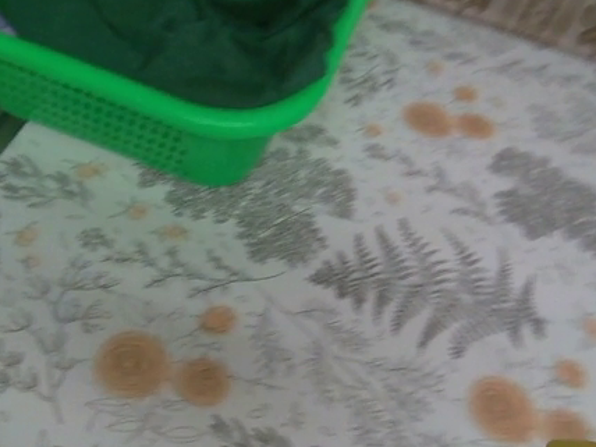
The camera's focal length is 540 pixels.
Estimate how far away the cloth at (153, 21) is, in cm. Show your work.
Actual size ~ 20.0 cm
Opposite edges: (9, 21), (333, 21)
Apparent size = 333 - 9 = 324 px
Distance from the camera = focal length * actual size / apparent size = 540 * 20.0 / 324 = 33.3 cm
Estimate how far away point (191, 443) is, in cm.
28.4
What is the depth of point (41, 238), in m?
0.335
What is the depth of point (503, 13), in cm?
54.2
